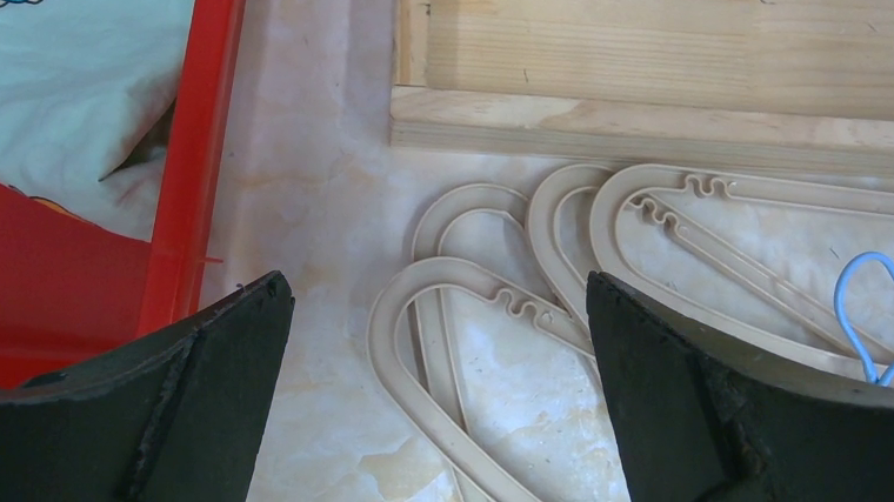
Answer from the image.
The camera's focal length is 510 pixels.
Ignoring sideways offset, the blue hook is ahead of the fingertips along the gripper's axis by 8 centimeters.
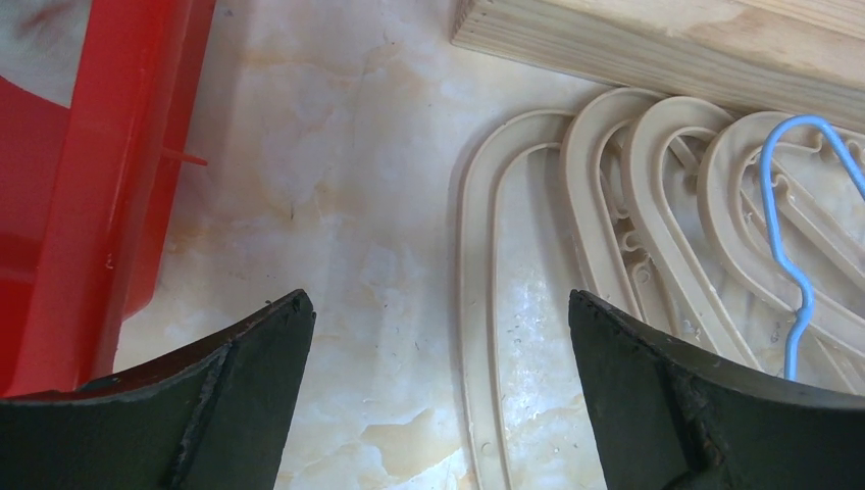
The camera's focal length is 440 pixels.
Ignoring sideways offset, the blue hook is ahead of the fingertips along the gripper's axis by 7 centimeters.
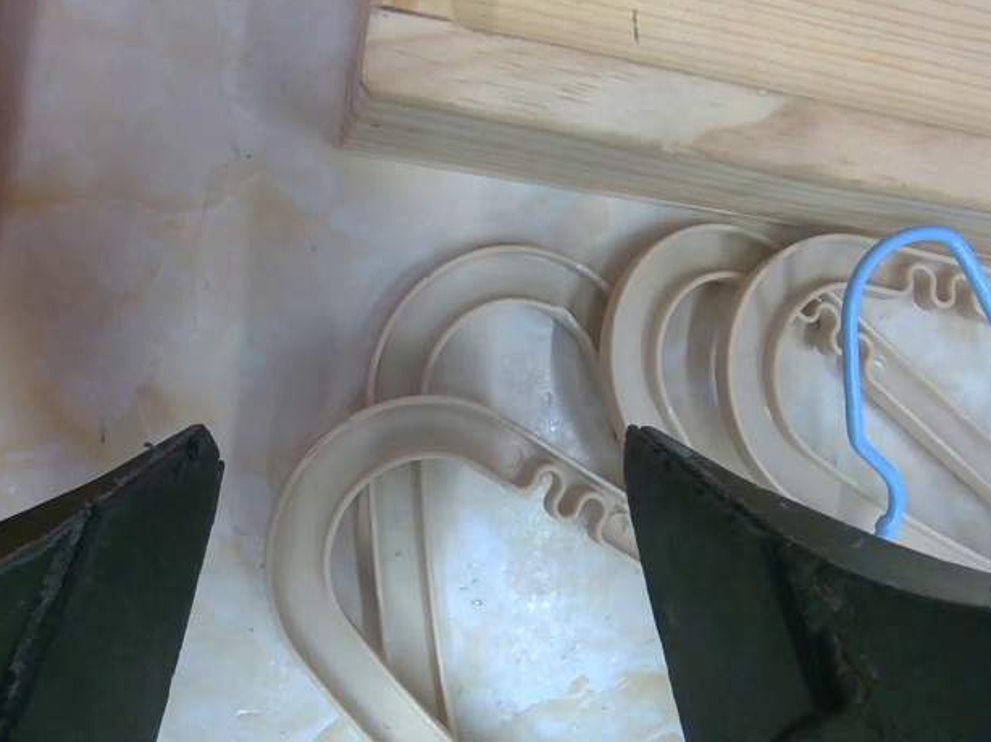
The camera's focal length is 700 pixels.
Ignoring sideways offset, the blue hook is ahead of the fingertips along the gripper's axis by 5 centimeters.
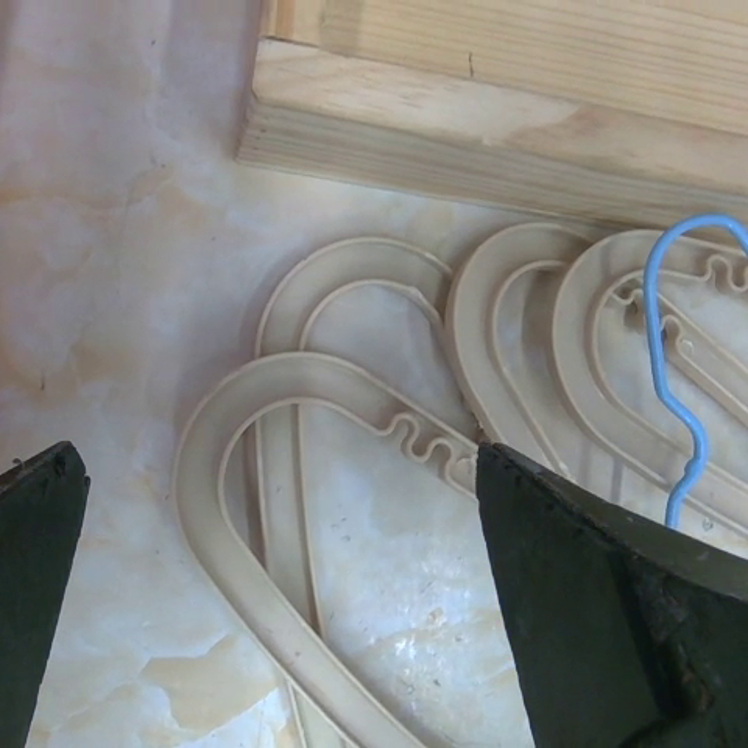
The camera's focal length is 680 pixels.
Ignoring sideways offset, the blue hook is ahead of the fingertips along the gripper's axis by 8 centimeters.
